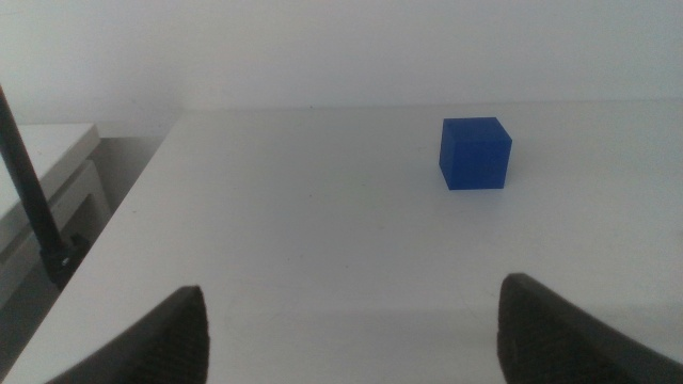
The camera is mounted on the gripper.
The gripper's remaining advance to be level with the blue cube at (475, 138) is 32.5 cm.
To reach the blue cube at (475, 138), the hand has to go right.
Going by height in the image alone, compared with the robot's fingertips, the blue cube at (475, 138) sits higher.
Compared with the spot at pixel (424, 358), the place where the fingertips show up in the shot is higher.
